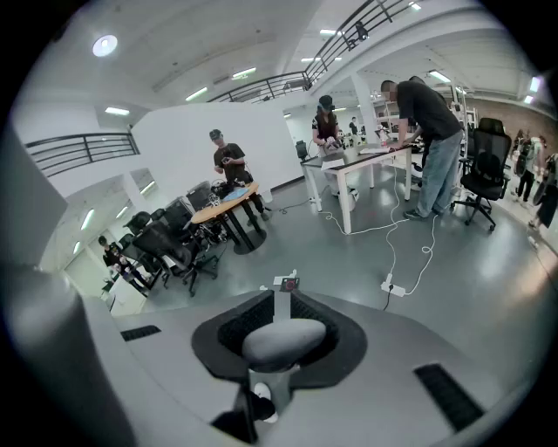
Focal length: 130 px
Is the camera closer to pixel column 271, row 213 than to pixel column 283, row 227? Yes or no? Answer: no
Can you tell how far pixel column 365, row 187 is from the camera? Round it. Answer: 2.1 metres
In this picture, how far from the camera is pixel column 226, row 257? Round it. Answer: 1.9 metres
